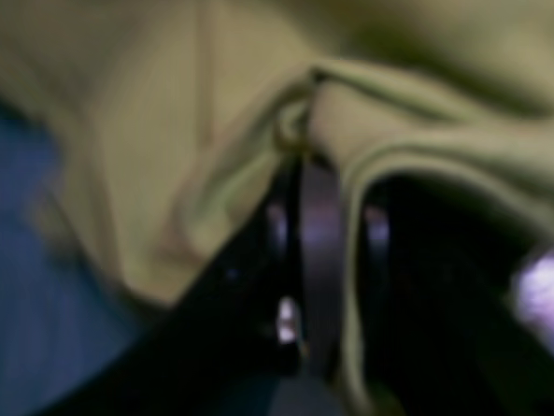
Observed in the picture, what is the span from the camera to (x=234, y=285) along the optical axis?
8.1 centimetres

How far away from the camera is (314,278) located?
3.82 inches

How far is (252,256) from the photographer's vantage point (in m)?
0.088

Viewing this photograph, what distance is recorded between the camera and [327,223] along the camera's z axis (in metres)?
0.097
